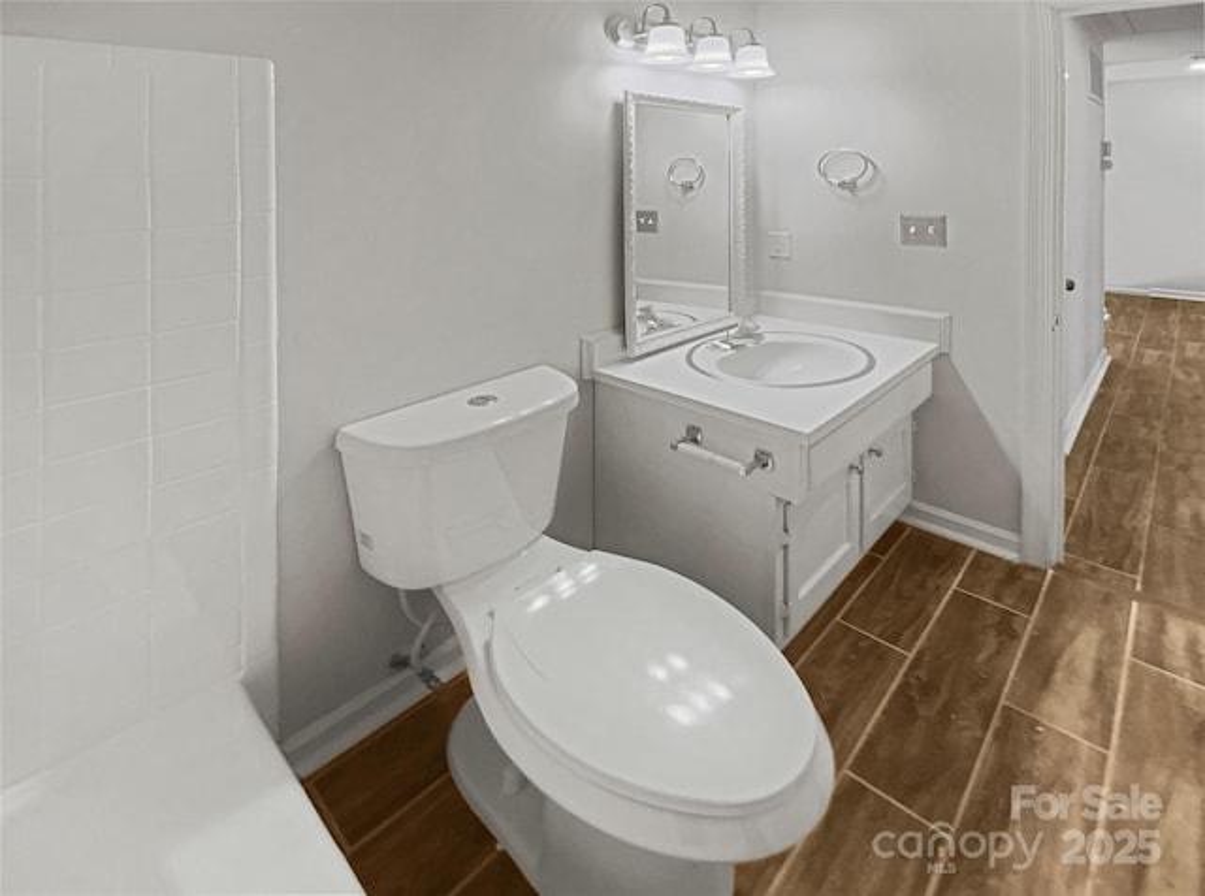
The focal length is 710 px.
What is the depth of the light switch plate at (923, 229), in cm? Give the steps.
Opposite edges: (899, 231), (947, 231)
Actual size ≈ 14.5 cm
Size in the image = 947 - 899 = 48 px
Distance = focal length · actual size / size in the image = 710 · 14.5 / 48 = 214.5 cm
